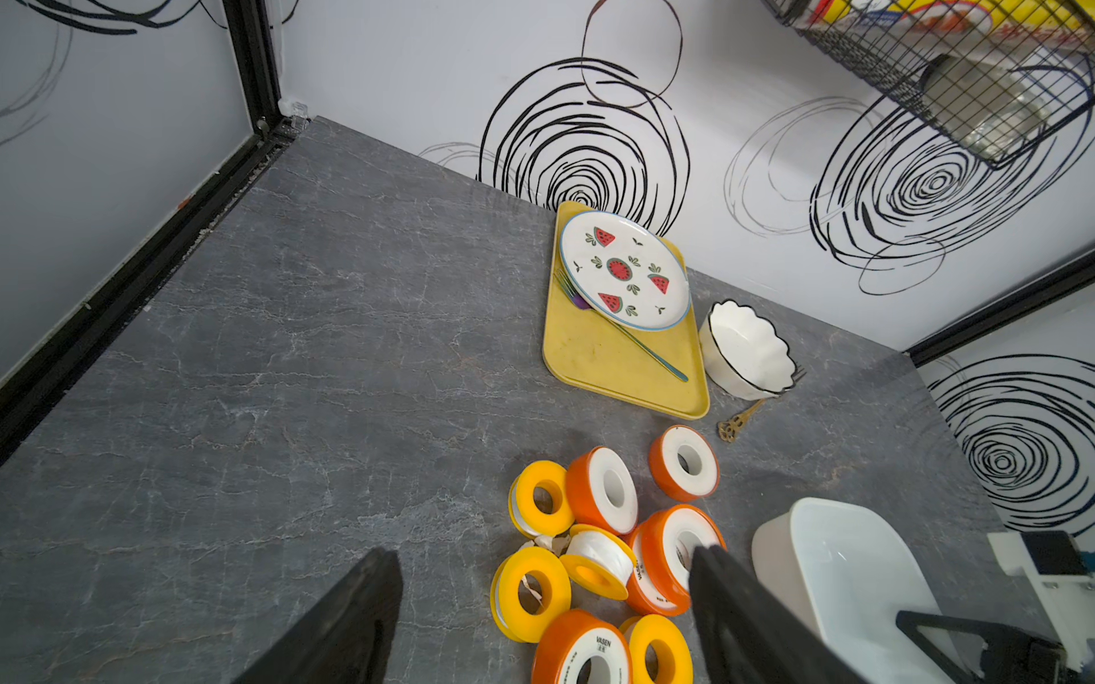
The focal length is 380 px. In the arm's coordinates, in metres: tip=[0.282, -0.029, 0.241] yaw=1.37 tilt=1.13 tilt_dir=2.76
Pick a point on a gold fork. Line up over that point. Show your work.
Gold fork: at (560, 274)
Going straight down, the gripper lands at: (424, 614)
Offset right in the image ≈ 0.109 m
Offset up in the image ≈ 0.348 m
Image right, in the arm's axes = (cos(yaw), sin(yaw)) = (cos(1.37), sin(1.37)) = (0.199, 0.980)
Image up, in the arm's axes = (-sin(yaw), cos(yaw)) = (-0.980, 0.199)
Move = offset right × image right + offset up × image up = 0.109 × (0.199, 0.980) + 0.348 × (-0.980, 0.199) = (-0.319, 0.176) m
New position = tip + move = (0.282, -0.029) + (-0.319, 0.176) = (-0.037, 0.147) m
Distance to move = √((-0.319)² + 0.176²) = 0.364 m
Lined up to begin with (within 0.02 m)? 0.364 ≥ 0.02, so no
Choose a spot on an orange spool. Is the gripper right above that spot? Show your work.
Orange spool: at (579, 637)
Going straight down, the gripper lands at: (424, 614)
Offset right in the image ≈ 0.100 m
Offset up in the image ≈ -0.012 m
Image right, in the arm's axes = (cos(yaw), sin(yaw)) = (cos(1.37), sin(1.37)) = (0.199, 0.980)
Image up, in the arm's axes = (-sin(yaw), cos(yaw)) = (-0.980, 0.199)
Move = offset right × image right + offset up × image up = 0.100 × (0.199, 0.980) + (-0.012) × (-0.980, 0.199) = (0.032, 0.096) m
New position = tip + move = (0.282, -0.029) + (0.032, 0.096) = (0.314, 0.067) m
Distance to move = √(0.032² + 0.096²) = 0.101 m
Lined up (within 0.02 m)? 0.101 ≥ 0.02, so no
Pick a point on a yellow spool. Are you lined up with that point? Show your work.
Yellow spool: at (534, 561)
Going straight down, the gripper lands at: (424, 614)
Offset right in the image ≈ 0.075 m
Offset up in the image ≈ 0.034 m
Image right, in the arm's axes = (cos(yaw), sin(yaw)) = (cos(1.37), sin(1.37)) = (0.199, 0.980)
Image up, in the arm's axes = (-sin(yaw), cos(yaw)) = (-0.980, 0.199)
Move = offset right × image right + offset up × image up = 0.075 × (0.199, 0.980) + 0.034 × (-0.980, 0.199) = (-0.018, 0.080) m
New position = tip + move = (0.282, -0.029) + (-0.018, 0.080) = (0.264, 0.051) m
Distance to move = √((-0.018)² + 0.080²) = 0.082 m
Lined up (within 0.02 m)? 0.082 ≥ 0.02, so no
